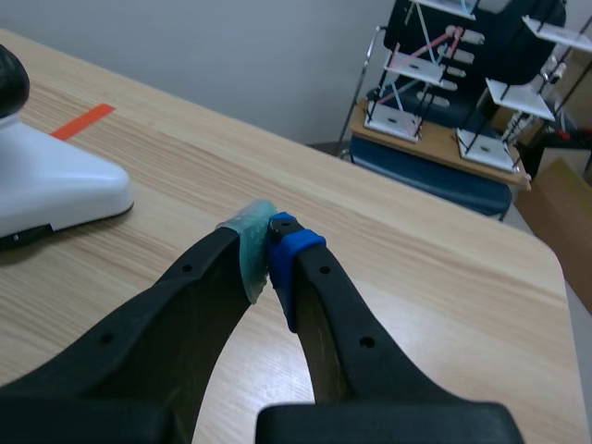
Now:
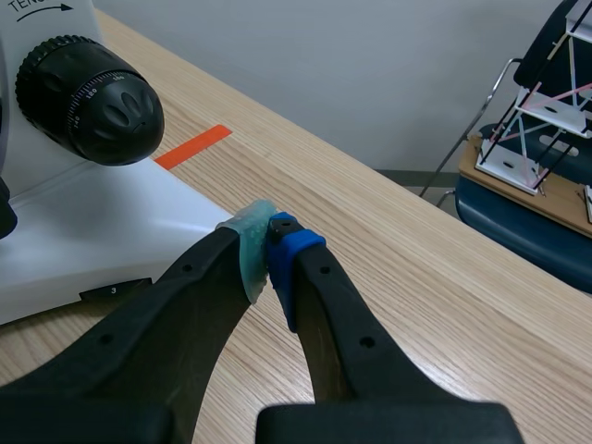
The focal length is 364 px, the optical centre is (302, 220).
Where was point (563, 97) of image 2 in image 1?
[421, 54]
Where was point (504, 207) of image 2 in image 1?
[392, 156]
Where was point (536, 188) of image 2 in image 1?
[416, 136]
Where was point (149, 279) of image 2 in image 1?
[48, 226]
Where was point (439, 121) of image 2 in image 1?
[332, 93]
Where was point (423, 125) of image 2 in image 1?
[318, 98]
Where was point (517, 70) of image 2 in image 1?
[385, 37]
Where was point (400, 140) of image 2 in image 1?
[301, 115]
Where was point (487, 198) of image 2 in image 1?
[378, 151]
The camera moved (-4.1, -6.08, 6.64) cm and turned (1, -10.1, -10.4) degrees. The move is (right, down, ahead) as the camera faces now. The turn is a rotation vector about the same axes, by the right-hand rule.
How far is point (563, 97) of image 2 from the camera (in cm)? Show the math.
In image 1: (421, 54)
Lens distortion: small
Without the rotation = (421, 54) rotated by (-1, 10.1, 10.4) degrees = (526, 80)
Shift in x = 526 - 563 = -37 px
Pixels from centre = 526 - 302 = 224 px
Depth = (focal length · move right - pixels from centre · move ahead) / shift = (364 · (-4.1) - 224 · 6.64) / (-37) = (-1492.4 - 1487.36) / (-37) = -2979.76 / (-37) = 80.5 cm
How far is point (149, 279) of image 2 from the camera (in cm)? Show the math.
In image 1: (48, 226)
Lens distortion: small
Without the rotation = (48, 226) rotated by (-1, 10.1, 10.4) degrees = (136, 195)
Shift in y = 195 - 279 = -84 px
Pixels from centre = 195 - 220 = -25 px
Depth = (focal length · move down - pixels from centre · move ahead) / shift = (364 · (-6.08) - (-25) · 6.64) / (-84) = (-2213.12 - (-166)) / (-84) = -2047.12 / (-84) = 24.4 cm
